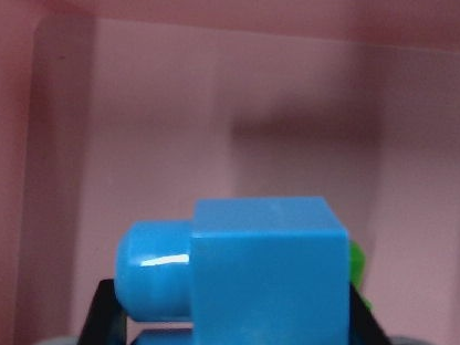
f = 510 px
How far do I shift left or right to line up with the box at (96, 81)? Roughly is fine.
Answer: left 2 in
Along the direction of approach, how far does the box at (96, 81) lie ahead of the tips? Roughly is fine.
Answer: 4 in
